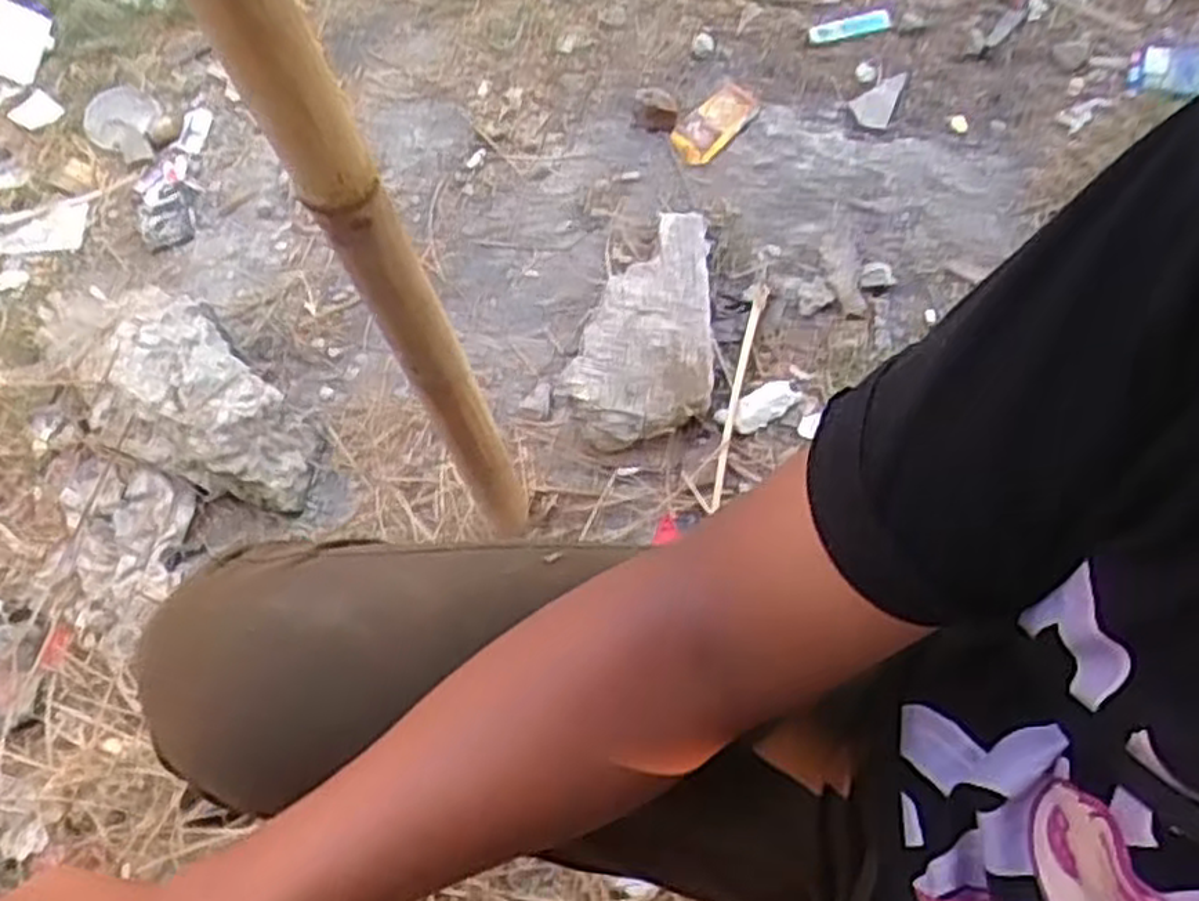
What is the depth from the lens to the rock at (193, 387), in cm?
100.6
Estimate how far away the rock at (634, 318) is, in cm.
98.2
